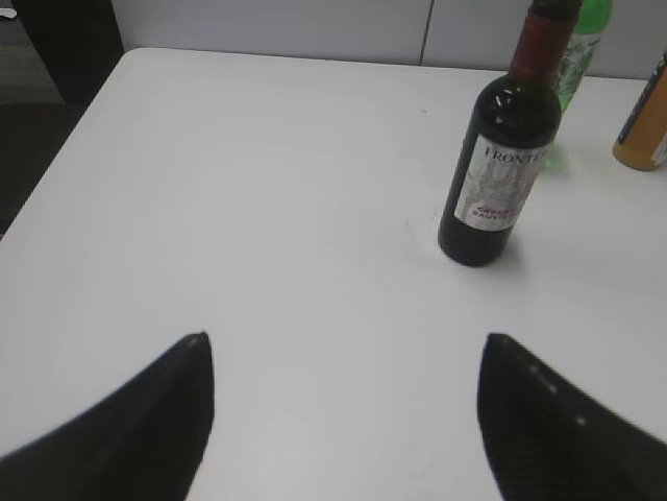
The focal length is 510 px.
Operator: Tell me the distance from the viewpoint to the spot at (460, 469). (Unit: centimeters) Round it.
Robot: 34
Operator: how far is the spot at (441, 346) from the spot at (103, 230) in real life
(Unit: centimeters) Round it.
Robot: 32
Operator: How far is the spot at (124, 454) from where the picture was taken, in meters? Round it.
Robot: 0.08
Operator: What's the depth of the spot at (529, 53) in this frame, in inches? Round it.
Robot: 13
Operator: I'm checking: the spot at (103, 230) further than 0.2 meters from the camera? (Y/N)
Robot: Y.
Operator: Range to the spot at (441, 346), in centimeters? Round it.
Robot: 40
